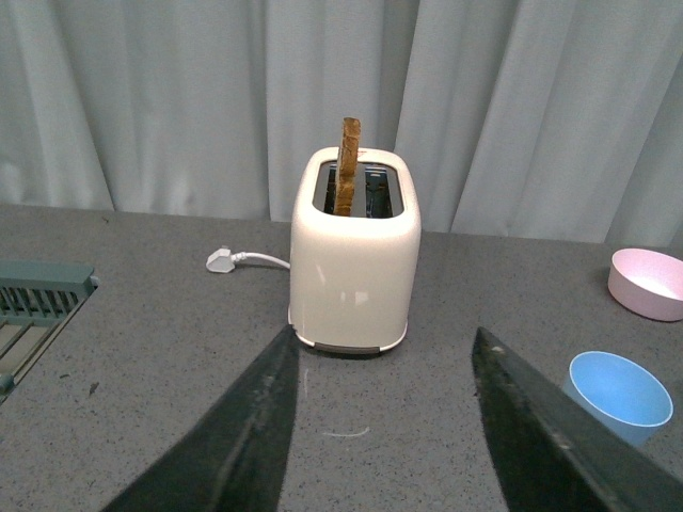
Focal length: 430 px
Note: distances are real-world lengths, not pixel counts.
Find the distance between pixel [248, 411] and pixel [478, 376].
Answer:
Approximately 0.051 meters.
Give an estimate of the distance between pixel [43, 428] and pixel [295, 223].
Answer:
Approximately 0.288 meters.
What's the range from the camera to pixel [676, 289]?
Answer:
Approximately 0.595 meters.
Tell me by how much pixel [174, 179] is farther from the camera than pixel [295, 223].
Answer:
Approximately 0.284 meters.
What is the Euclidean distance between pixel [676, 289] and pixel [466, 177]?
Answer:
Approximately 0.332 meters.
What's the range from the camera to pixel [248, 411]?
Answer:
Approximately 0.071 meters.
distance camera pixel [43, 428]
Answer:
Approximately 0.373 meters.
